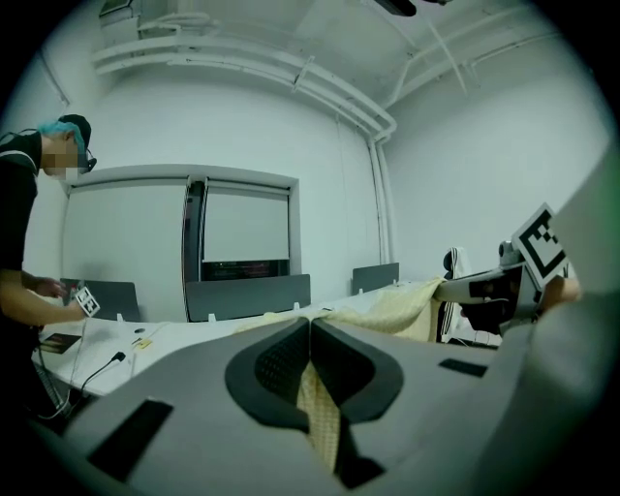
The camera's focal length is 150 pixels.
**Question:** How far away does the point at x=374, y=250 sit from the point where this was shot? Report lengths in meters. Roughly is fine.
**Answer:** around 1.58 m

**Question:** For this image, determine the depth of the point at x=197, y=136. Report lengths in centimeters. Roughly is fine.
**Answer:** around 76 cm

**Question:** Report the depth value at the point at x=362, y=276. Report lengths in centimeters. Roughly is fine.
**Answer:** around 128 cm

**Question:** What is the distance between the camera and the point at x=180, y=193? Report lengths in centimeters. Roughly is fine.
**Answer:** around 82 cm

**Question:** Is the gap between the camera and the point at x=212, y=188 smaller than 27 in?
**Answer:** no

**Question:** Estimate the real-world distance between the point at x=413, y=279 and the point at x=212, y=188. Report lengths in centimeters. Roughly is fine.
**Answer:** around 224 cm

